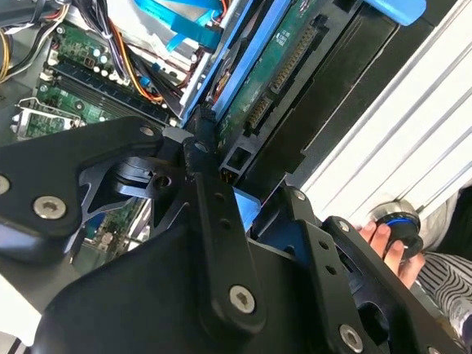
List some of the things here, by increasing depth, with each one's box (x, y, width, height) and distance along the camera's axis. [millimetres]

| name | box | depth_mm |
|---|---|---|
| blue flat cable | [165, 11, 55, 41] | 288 |
| black wire bundle | [7, 22, 48, 54] | 334 |
| green computer motherboard | [17, 24, 129, 249] | 451 |

